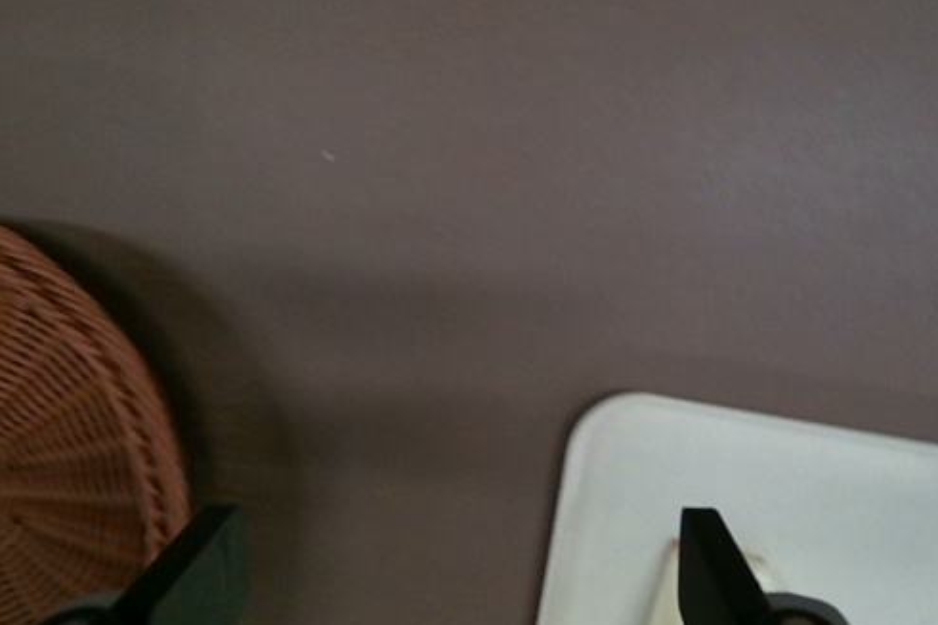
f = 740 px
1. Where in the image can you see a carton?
I can't find the carton in this picture.
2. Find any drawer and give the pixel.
This photo doesn't show any drawer.
